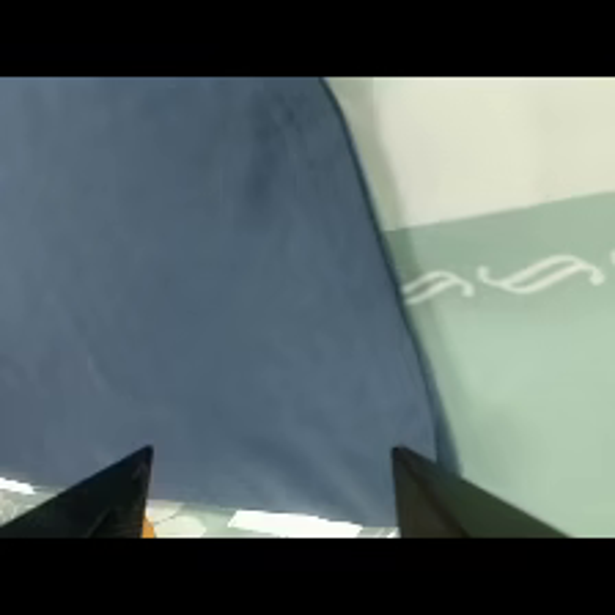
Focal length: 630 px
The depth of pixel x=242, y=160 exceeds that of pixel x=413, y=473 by 0.05 meters.
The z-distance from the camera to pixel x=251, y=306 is 0.25 meters.
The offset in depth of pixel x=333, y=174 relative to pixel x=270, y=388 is -0.05 meters.
